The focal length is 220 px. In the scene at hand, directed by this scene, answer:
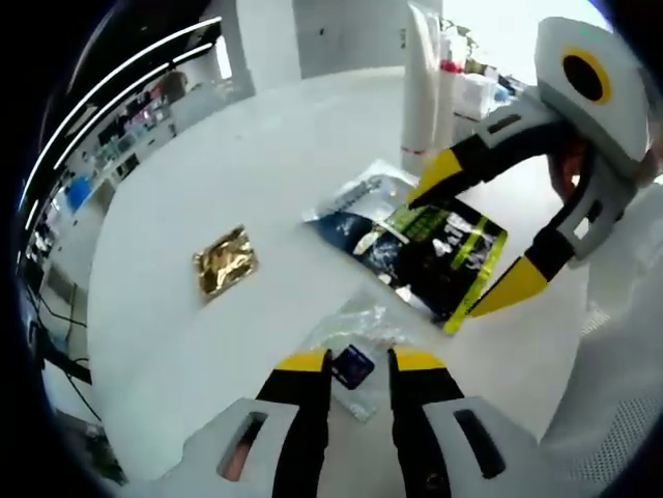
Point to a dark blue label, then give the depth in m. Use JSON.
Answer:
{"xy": [352, 365], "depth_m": 0.121}

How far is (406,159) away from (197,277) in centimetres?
23.8

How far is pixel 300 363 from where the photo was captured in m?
0.088

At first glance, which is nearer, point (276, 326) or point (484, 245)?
point (276, 326)

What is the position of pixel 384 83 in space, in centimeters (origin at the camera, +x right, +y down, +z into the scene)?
(11.4, -60.3, 59.2)

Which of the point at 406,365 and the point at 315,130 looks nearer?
the point at 406,365

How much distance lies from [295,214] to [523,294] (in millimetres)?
191

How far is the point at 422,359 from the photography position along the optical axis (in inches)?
3.46

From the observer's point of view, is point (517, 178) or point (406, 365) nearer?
point (406, 365)

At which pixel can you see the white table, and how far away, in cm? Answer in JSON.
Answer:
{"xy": [207, 156], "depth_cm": 33.4}

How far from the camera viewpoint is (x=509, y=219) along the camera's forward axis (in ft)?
0.597

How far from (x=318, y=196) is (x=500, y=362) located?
0.704ft

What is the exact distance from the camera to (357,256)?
6.48 inches

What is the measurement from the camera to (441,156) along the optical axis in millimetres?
125

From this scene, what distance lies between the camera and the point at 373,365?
120mm

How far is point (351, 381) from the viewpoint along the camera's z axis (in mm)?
115

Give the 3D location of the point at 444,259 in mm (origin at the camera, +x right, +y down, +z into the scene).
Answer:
(70, 3, 157)

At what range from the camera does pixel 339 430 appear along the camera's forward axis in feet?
0.321

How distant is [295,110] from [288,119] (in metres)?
0.071

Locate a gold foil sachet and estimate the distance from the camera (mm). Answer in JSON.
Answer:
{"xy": [223, 261], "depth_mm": 174}
